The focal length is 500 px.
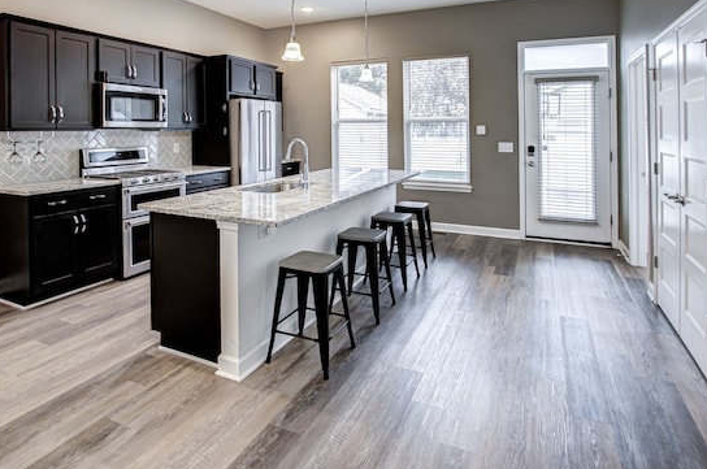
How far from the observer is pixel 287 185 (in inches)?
165

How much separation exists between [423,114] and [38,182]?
4629 millimetres

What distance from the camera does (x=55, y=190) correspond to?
3819 millimetres

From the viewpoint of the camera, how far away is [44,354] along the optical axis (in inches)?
118

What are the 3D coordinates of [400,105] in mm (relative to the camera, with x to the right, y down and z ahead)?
(646, -1769, 6789)

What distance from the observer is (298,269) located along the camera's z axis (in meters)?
2.83

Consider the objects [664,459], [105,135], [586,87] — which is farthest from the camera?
[586,87]

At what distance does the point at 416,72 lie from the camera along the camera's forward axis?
6662 millimetres

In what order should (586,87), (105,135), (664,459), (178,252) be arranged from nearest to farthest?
1. (664,459)
2. (178,252)
3. (105,135)
4. (586,87)

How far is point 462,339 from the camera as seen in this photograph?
10.8ft

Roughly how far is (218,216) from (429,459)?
153cm

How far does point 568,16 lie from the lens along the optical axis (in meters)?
5.84

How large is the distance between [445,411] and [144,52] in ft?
14.8

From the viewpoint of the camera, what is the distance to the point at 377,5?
6.27 meters

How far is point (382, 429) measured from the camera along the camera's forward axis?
229cm

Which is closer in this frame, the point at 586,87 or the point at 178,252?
the point at 178,252

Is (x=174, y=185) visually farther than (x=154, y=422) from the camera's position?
Yes

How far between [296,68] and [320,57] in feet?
1.39

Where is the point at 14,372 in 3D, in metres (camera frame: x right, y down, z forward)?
(-1.93, 0.78, 2.75)

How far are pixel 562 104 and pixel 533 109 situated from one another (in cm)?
32

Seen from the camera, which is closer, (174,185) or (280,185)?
(280,185)

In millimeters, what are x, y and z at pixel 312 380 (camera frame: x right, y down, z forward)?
(-227, 796, 2729)

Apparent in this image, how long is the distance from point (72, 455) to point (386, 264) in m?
2.48
